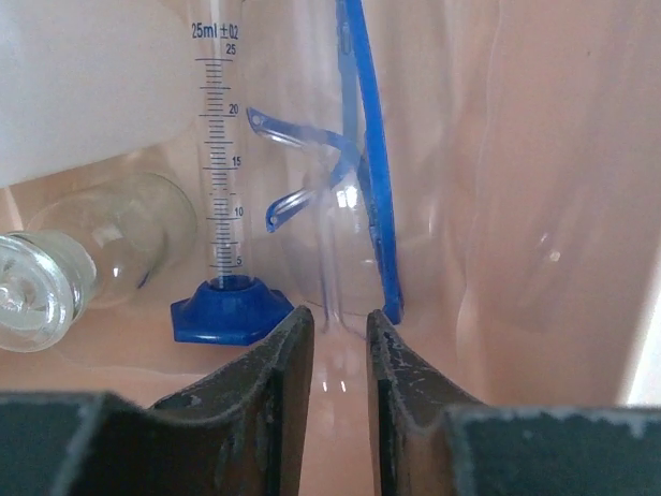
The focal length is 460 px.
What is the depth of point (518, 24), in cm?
17.6
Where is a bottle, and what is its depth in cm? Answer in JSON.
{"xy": [30, 276], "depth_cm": 14.2}
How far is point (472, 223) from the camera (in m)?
0.207
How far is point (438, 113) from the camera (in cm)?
19.1
